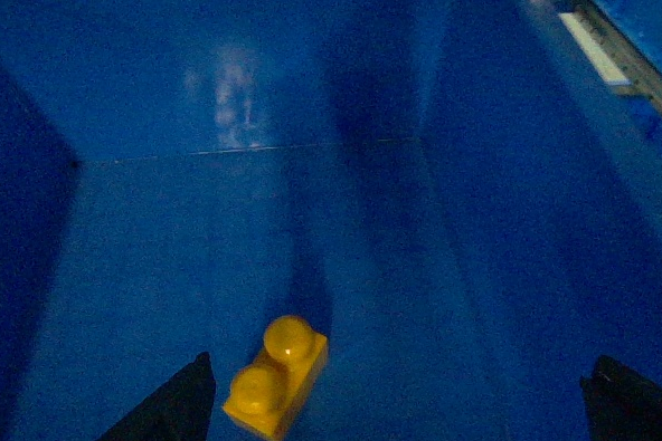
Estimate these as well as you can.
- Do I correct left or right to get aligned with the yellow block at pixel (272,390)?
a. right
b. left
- b.
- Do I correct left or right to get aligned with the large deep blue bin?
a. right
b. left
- a.
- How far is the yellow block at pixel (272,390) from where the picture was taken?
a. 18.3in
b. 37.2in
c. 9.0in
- c.
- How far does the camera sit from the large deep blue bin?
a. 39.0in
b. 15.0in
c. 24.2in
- b.
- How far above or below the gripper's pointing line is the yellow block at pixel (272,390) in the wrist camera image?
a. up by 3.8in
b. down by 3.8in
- b.
